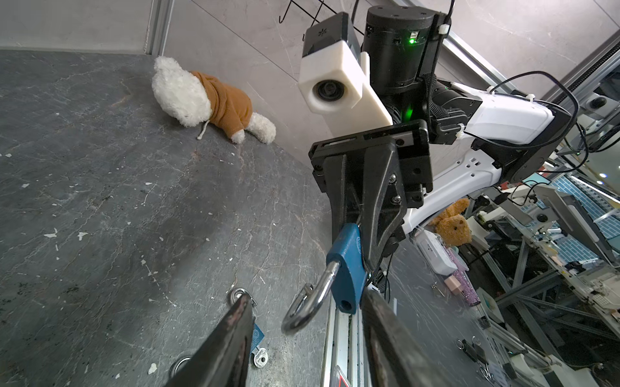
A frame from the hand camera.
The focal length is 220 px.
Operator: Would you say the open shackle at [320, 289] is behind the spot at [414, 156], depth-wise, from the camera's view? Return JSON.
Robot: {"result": false}
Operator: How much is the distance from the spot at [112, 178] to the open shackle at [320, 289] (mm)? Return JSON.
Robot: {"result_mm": 380}
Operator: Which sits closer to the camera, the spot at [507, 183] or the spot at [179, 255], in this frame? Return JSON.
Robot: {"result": "spot at [179, 255]"}
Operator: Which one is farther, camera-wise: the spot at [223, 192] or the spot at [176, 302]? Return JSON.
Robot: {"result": "spot at [223, 192]"}
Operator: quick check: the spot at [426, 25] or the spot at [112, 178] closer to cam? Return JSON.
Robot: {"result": "spot at [426, 25]"}
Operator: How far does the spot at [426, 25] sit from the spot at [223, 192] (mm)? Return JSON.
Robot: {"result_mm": 394}
